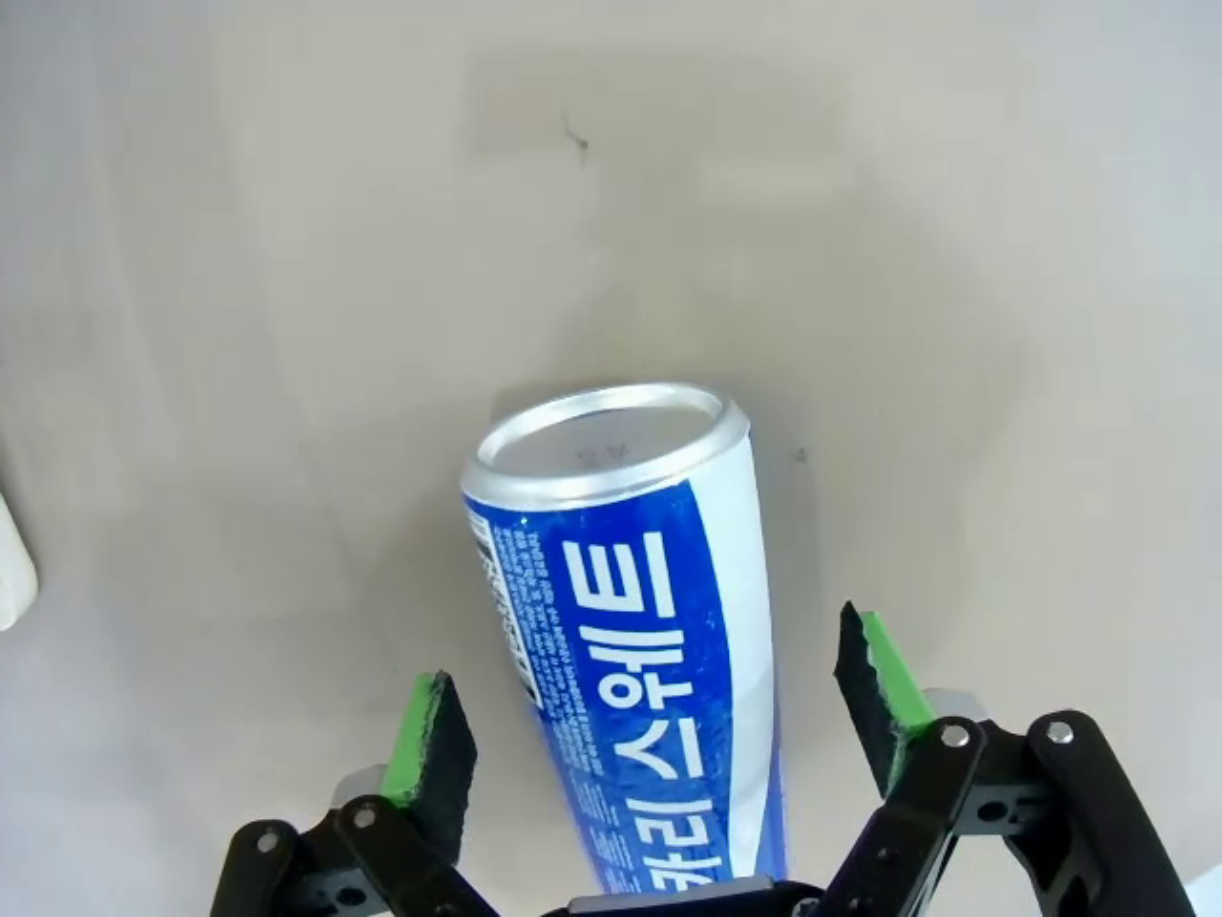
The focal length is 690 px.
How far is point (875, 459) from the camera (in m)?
0.149
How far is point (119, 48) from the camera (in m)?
0.110
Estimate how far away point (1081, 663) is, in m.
0.174
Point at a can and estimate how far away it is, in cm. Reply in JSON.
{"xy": [613, 505], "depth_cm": 10.0}
